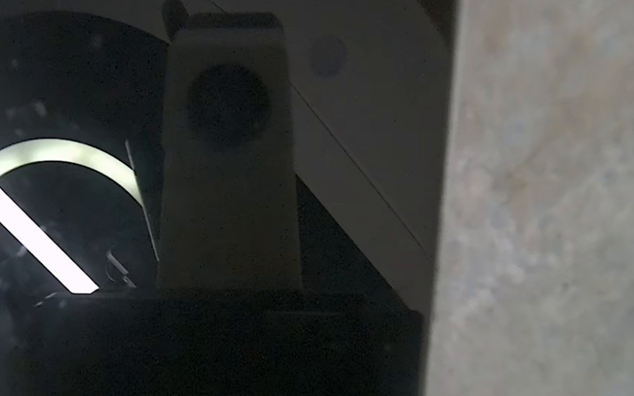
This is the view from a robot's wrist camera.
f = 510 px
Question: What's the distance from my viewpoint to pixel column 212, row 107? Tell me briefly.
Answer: The range from the camera to pixel column 212, row 107 is 78 millimetres.

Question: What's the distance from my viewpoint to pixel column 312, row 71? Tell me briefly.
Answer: The range from the camera to pixel column 312, row 71 is 81 millimetres.

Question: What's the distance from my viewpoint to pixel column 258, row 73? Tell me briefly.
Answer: The range from the camera to pixel column 258, row 73 is 79 millimetres.

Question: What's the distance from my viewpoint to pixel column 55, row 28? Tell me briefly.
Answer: The range from the camera to pixel column 55, row 28 is 73 millimetres.

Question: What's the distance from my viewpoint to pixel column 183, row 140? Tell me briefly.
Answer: The range from the camera to pixel column 183, row 140 is 78 millimetres.

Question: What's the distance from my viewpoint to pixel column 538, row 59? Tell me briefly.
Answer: The range from the camera to pixel column 538, row 59 is 88 millimetres.

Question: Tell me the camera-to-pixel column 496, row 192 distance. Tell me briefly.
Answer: In this image, the depth of pixel column 496, row 192 is roughly 90 millimetres.

